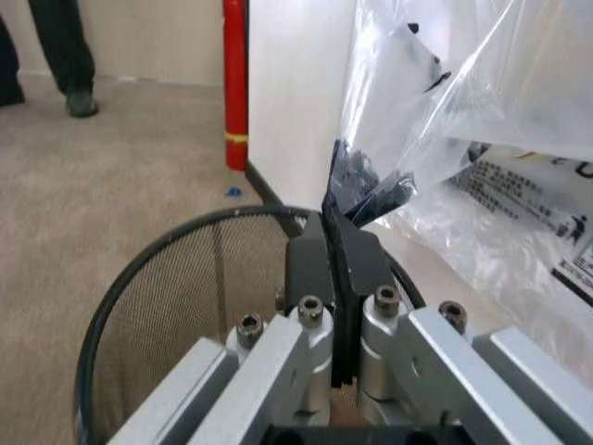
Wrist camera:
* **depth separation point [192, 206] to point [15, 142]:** 179 mm
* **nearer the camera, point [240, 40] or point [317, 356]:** Point [317, 356]
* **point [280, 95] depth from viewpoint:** 737 mm
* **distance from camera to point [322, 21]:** 553 mm
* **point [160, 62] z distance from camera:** 1765 mm
